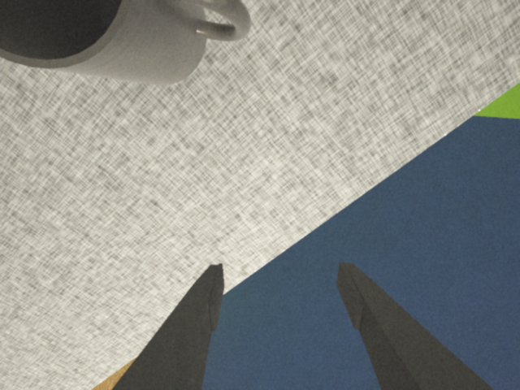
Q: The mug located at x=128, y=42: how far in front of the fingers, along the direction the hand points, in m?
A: It's 0.014 metres.
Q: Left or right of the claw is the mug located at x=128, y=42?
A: Left!
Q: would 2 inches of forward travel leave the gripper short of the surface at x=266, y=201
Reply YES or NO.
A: YES
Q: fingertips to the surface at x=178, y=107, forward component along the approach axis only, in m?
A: 0.118 metres ahead.
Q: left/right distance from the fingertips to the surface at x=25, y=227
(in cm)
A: For the surface at x=25, y=227: 25.5 centimetres left.
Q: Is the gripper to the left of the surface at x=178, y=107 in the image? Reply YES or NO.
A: NO
